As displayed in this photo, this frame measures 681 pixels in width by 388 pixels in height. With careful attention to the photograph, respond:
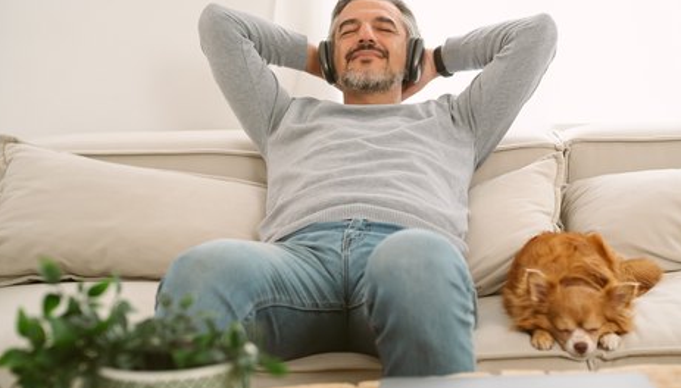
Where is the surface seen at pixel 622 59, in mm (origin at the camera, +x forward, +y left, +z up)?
(2546, -992, 473)

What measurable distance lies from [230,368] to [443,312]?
61 cm

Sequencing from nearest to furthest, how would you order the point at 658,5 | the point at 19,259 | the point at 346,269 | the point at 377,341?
the point at 377,341 < the point at 346,269 < the point at 19,259 < the point at 658,5

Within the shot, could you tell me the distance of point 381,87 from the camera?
2073 millimetres

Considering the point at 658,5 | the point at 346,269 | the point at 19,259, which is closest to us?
the point at 346,269

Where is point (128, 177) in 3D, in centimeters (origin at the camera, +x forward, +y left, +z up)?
(202, 54, 5)

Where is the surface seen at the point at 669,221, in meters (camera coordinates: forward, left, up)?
(1.84, -0.84, -0.07)

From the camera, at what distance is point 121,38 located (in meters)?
2.72

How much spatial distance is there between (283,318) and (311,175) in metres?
0.49

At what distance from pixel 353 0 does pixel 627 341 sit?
4.12ft

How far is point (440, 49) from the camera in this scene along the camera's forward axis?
221cm

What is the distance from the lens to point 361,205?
174 cm

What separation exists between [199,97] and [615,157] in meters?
1.49

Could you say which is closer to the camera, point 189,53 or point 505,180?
point 505,180

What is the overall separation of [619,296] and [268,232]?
2.70 ft

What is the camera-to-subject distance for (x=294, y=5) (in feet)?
8.79

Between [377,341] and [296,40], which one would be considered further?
[296,40]

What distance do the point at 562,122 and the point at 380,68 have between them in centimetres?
82

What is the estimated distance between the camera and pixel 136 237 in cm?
191

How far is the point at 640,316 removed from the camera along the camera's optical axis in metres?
1.51

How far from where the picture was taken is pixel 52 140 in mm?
2241

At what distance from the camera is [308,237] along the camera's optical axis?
5.57 feet

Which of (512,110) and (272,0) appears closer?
(512,110)
